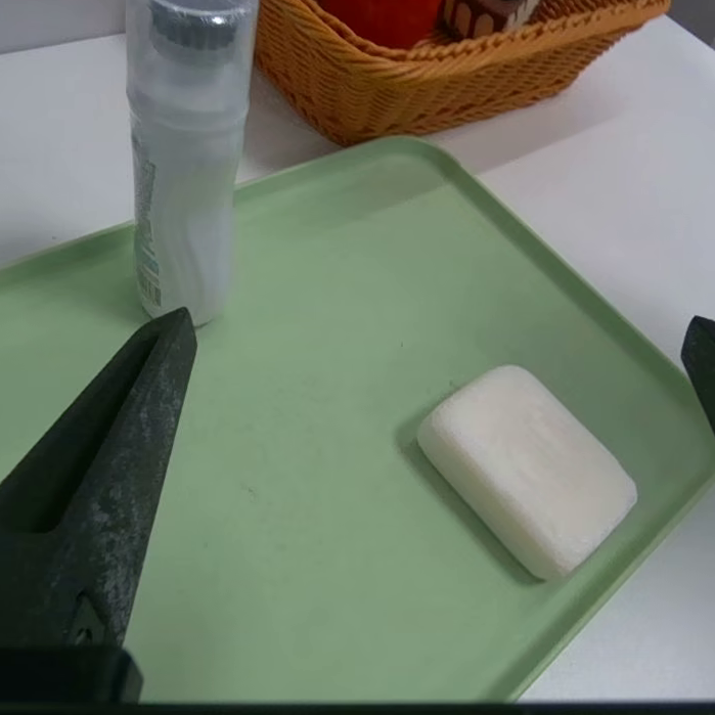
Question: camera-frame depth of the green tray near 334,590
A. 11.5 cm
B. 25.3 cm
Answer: B. 25.3 cm

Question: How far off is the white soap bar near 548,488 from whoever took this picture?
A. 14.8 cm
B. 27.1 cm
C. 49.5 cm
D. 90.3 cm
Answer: B. 27.1 cm

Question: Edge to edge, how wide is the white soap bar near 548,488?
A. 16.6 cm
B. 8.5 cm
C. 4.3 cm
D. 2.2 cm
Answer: B. 8.5 cm

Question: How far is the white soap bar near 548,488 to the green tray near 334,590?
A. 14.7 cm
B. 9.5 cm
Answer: B. 9.5 cm

